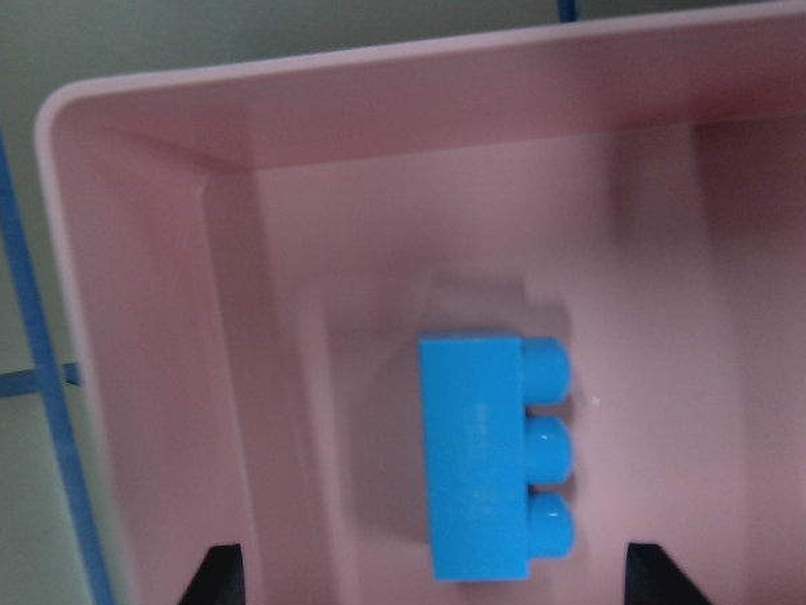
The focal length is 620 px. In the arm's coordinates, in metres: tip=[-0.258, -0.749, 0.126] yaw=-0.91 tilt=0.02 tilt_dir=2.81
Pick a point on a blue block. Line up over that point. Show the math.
Blue block: at (488, 452)
Where the gripper would land: (423, 440)
Error right in the image ≈ 0.026 m
Error up in the image ≈ -0.005 m
Image right, in the arm's axes = (cos(yaw), sin(yaw)) = (cos(-0.91), sin(-0.91)) = (0.614, -0.790)
Image up, in the arm's axes = (-sin(yaw), cos(yaw)) = (0.790, 0.614)
Move = error right * image right + error up * image up = 0.026 * (0.614, -0.790) + (-0.005) * (0.790, 0.614) = (0.012, -0.024) m
Target = tip + move = (-0.258, -0.749) + (0.012, -0.024) = (-0.246, -0.773) m
Distance to move = sqrt(0.012^2 + (-0.024)^2) = 0.027 m
Lined up to begin with (within 0.02 m)? 0.027 >= 0.02, so no
